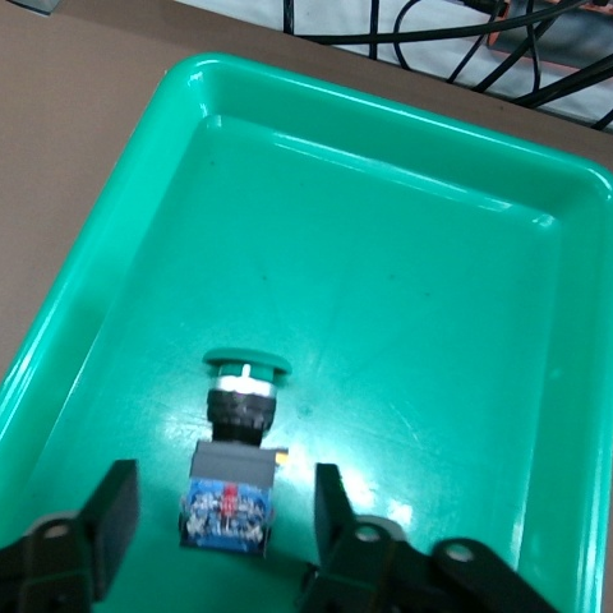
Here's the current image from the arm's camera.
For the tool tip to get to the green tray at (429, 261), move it 101 mm to the right, 73 mm up and 106 mm forward.
